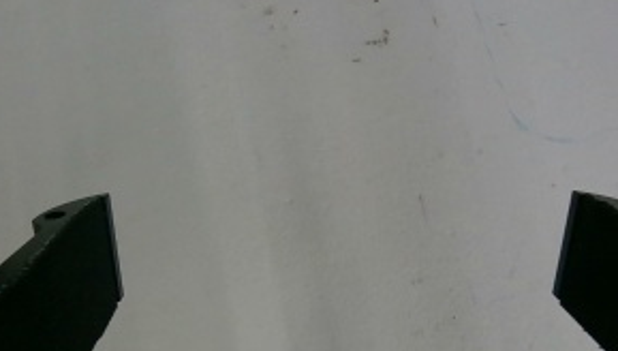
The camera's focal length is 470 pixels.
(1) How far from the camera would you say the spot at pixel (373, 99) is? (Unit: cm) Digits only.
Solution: 26.3
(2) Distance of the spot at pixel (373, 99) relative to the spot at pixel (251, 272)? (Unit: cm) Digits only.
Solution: 11.7
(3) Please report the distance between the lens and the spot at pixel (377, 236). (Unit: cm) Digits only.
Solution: 25.4
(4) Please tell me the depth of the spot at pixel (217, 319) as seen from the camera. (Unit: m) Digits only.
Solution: 0.242
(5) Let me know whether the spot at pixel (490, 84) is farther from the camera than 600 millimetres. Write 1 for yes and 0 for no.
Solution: 0
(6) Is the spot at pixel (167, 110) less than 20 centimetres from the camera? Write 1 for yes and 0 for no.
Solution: 0
